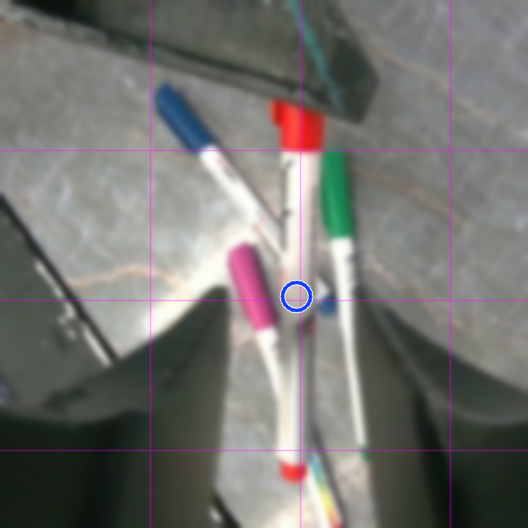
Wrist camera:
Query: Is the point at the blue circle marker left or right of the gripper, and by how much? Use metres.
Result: Right by 0.001 metres.
